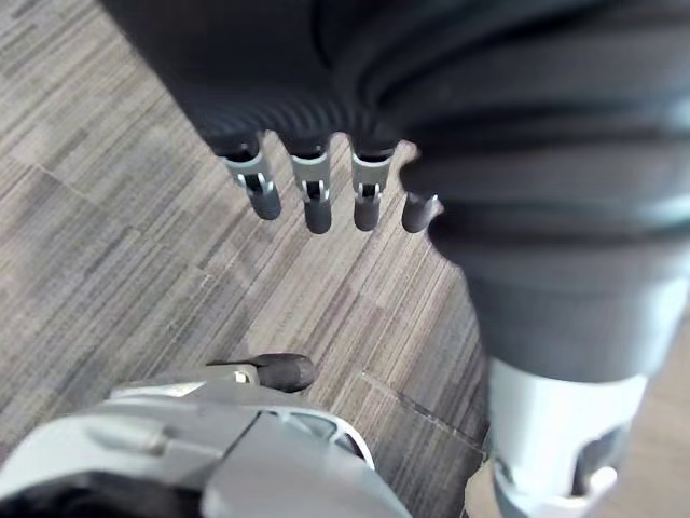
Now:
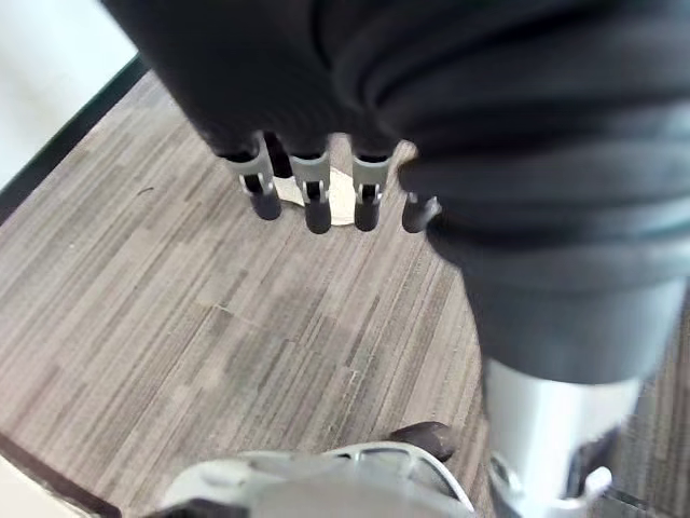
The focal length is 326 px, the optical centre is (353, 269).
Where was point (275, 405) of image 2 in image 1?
[105, 294]
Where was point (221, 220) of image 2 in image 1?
[61, 58]
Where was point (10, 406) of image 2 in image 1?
out of view
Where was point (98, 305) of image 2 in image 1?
out of view
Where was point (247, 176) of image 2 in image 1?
on the gripper
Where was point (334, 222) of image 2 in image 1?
hidden
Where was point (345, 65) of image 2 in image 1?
on the gripper
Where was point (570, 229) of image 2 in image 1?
on the gripper
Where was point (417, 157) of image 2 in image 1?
on the gripper
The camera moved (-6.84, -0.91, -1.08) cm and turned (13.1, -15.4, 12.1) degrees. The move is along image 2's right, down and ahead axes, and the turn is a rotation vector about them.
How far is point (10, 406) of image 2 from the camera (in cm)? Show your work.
Same point in image 1: out of view, so can't triangulate
Depth by eye ≈ 54.6 cm
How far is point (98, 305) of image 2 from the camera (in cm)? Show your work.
Same point in image 1: out of view, so can't triangulate
Depth by eye ≈ 60.6 cm
